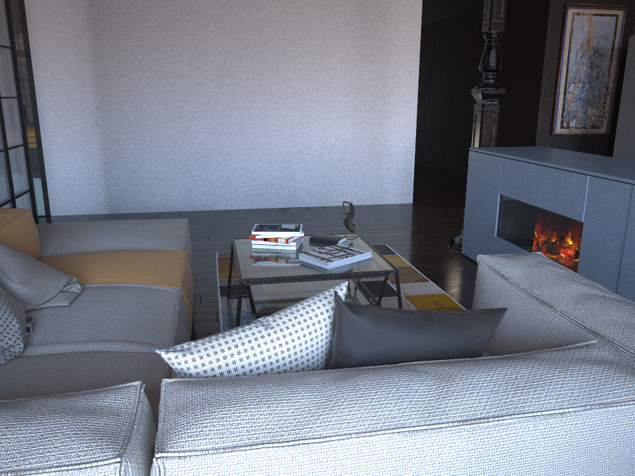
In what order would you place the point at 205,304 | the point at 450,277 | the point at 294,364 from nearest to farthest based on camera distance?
the point at 294,364
the point at 205,304
the point at 450,277

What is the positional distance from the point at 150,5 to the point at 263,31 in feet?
3.69

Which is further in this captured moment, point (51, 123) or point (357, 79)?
point (357, 79)

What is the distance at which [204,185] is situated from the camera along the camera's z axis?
592cm

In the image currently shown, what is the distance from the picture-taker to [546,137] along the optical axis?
655 cm

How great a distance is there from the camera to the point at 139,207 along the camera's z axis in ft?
19.2

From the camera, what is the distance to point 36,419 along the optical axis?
3.17 ft

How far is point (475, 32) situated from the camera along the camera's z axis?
7.85 meters

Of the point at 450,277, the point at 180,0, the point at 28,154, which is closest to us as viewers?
the point at 450,277

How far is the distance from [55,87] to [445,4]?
5.05 metres

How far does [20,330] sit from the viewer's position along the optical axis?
5.91 ft

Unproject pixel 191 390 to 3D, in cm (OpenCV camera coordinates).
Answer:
(-24, 29, 106)

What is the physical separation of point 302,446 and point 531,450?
0.43 m

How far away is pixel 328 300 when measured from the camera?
1.33 meters

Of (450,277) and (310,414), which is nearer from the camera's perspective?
(310,414)

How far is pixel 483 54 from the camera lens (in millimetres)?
4222

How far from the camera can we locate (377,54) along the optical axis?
592 centimetres

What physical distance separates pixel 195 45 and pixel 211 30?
22 centimetres

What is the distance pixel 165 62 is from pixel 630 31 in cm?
530

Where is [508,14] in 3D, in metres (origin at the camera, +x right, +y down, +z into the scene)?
(2.43, -2.88, 6.98)

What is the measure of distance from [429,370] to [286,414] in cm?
34

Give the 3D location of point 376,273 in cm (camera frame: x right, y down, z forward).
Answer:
(28, 15, 260)

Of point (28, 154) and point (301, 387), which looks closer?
point (301, 387)
